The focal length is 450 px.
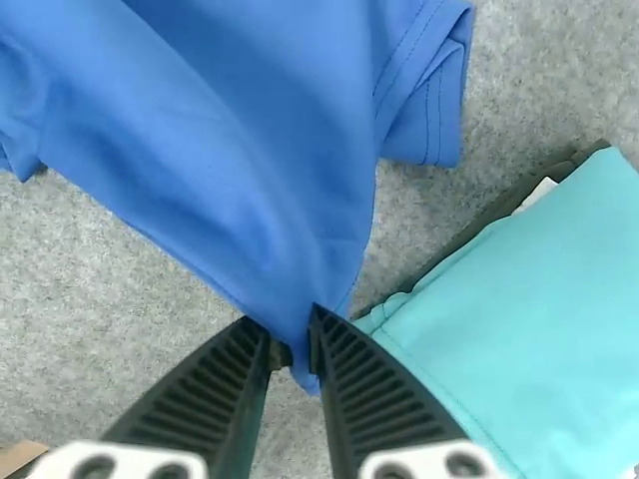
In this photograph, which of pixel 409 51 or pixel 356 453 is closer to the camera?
pixel 356 453

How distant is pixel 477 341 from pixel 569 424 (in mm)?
64

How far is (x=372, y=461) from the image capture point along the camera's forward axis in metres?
0.073

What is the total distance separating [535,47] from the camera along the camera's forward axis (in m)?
0.241

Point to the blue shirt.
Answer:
[239,149]

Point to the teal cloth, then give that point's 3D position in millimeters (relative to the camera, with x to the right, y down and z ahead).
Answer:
(529, 329), at (95, 43, 214)

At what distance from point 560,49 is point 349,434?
242mm

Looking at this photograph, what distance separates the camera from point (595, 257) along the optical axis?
208mm

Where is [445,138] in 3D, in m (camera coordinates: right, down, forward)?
(0.060, -0.052, 0.230)

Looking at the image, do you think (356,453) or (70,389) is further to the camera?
(70,389)

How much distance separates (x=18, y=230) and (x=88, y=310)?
0.054 m

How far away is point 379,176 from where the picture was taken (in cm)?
24.7

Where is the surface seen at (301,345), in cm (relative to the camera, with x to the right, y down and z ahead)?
(-0.8, 3.0, 12.8)

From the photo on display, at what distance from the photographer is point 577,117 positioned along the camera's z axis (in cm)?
25.3

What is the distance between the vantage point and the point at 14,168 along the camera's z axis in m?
0.220

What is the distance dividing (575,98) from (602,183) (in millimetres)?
68

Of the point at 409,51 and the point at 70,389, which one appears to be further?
the point at 70,389

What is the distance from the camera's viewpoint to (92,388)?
10.13 inches

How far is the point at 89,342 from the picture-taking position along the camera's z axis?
0.251 m
